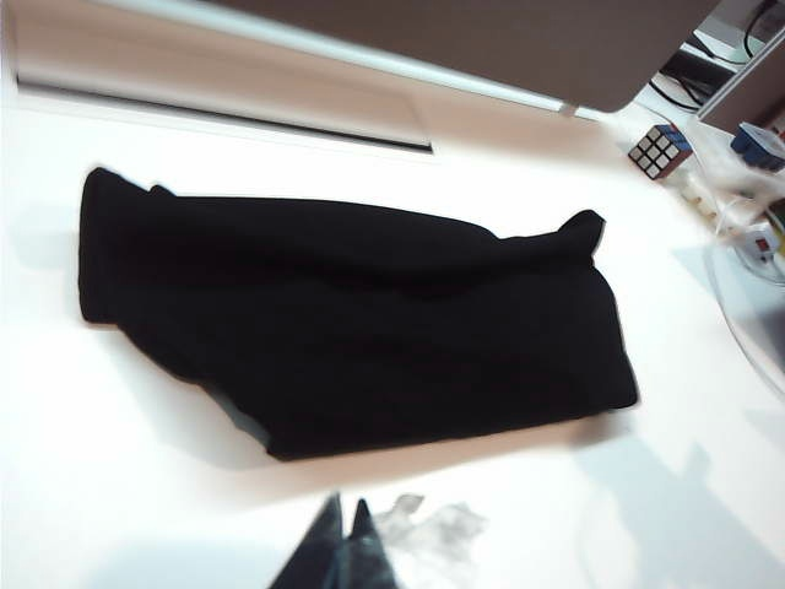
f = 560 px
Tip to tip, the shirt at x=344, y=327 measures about 426 mm.
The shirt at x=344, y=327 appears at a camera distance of 362 mm.
